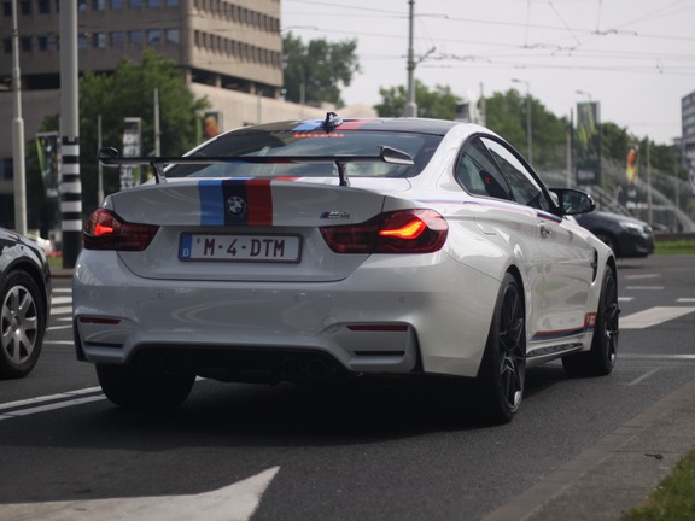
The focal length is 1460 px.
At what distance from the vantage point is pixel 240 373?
21.3 feet

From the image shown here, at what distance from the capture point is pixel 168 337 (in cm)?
642

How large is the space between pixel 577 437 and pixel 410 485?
1.56 meters

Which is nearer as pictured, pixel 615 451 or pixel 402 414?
pixel 615 451

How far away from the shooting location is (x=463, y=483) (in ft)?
17.9

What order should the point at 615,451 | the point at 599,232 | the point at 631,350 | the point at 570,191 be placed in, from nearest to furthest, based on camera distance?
1. the point at 615,451
2. the point at 570,191
3. the point at 631,350
4. the point at 599,232

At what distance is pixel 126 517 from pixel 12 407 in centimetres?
307

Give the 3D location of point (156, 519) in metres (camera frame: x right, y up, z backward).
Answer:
(-0.62, -0.84, -4.72)

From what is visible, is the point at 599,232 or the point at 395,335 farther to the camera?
the point at 599,232

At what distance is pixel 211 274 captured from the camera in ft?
21.1

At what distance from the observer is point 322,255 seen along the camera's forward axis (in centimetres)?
627

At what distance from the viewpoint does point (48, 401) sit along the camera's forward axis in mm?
7923

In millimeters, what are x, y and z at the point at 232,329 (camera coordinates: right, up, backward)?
(-499, -301, -6326)

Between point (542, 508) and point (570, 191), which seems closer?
point (542, 508)

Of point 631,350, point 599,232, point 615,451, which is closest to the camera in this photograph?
point 615,451

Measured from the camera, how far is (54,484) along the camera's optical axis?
17.6 feet

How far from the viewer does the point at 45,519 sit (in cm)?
471

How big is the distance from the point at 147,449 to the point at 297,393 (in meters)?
2.21

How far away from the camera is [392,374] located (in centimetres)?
635

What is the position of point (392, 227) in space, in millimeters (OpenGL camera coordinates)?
(195, 143, -6277)

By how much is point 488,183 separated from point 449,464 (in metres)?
2.07

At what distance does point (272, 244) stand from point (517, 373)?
5.17 feet

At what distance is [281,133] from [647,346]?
508 cm
